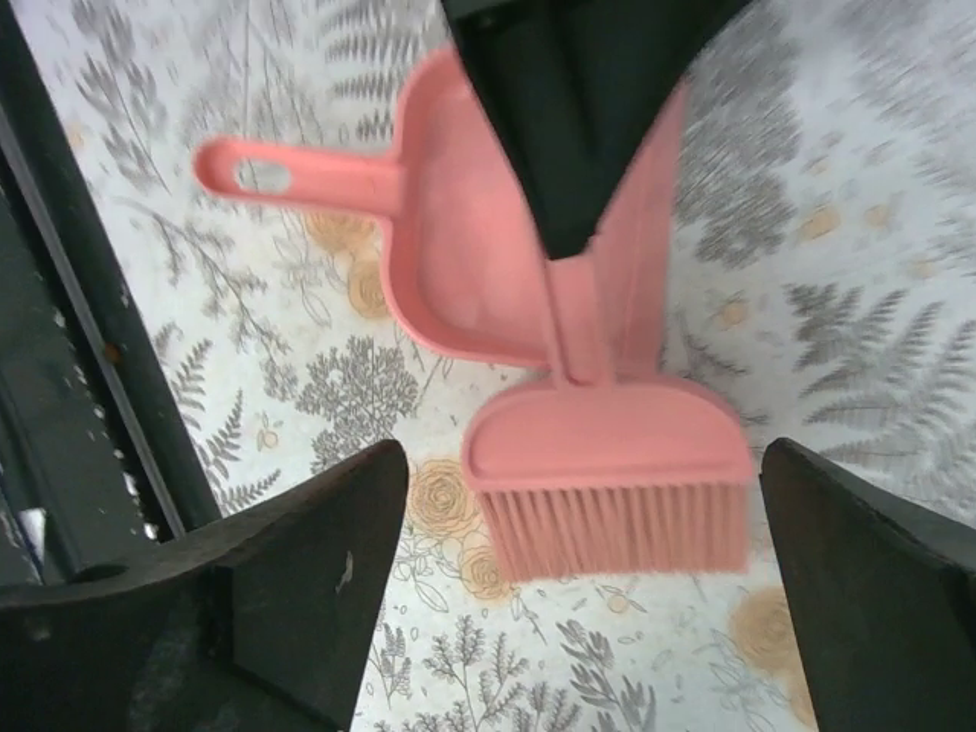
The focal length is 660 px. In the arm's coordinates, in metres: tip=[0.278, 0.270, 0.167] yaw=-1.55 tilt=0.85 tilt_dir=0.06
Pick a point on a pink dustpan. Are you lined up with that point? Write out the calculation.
Pink dustpan: pixel (439, 191)
Where the gripper would land if lowered straight down: (600, 414)
Offset right in the picture ≈ -0.077 m
Offset up in the picture ≈ 0.102 m
Picture right, in the arm's axes = (cos(yaw), sin(yaw)) = (cos(-1.55), sin(-1.55)) = (0.021, -1.000)
Picture up, in the arm's axes = (-sin(yaw), cos(yaw)) = (1.000, 0.021)
Move = offset right × picture right + offset up × picture up = -0.077 × (0.021, -1.000) + 0.102 × (1.000, 0.021) = (0.100, 0.079) m
New position = tip + move = (0.278, 0.270) + (0.100, 0.079) = (0.378, 0.349) m
Distance to move = √(0.100² + 0.079²) = 0.127 m
Lined up (within 0.02 m)? 0.127 ≥ 0.02, so no
